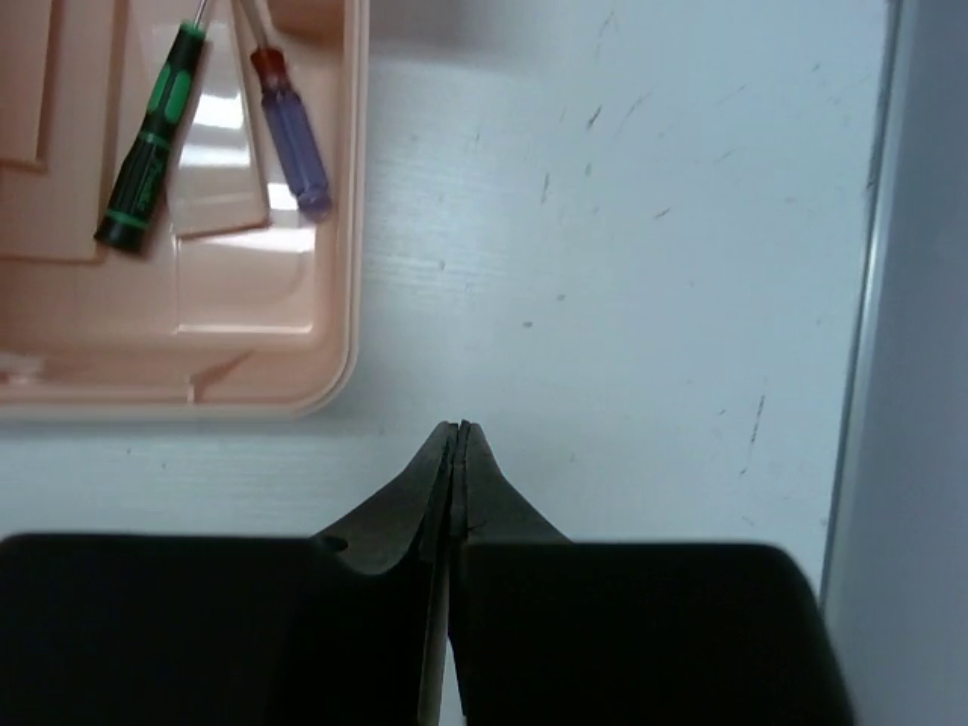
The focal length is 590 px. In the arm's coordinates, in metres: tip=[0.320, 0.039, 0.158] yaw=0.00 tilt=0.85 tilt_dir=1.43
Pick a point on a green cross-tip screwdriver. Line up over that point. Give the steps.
Green cross-tip screwdriver: at (126, 223)
Going straight down, the gripper lands at: (424, 390)
Offset right in the picture ~ -0.128 m
Offset up in the picture ~ 0.073 m
Picture right, in the arm's axes = (cos(yaw), sin(yaw)) = (cos(0.00), sin(0.00)) = (1.000, 0.000)
Picture up, in the arm's axes = (-sin(yaw), cos(yaw)) = (0.000, 1.000)
Move = offset right * picture right + offset up * picture up = -0.128 * (1.000, 0.000) + 0.073 * (0.000, 1.000) = (-0.128, 0.073) m
Target = tip + move = (0.320, 0.039) + (-0.128, 0.073) = (0.192, 0.112) m
Distance to move = sqrt((-0.128)**2 + 0.073**2) = 0.147 m
Lined up before the move (within 0.02 m)? 0.147 >= 0.02, so no
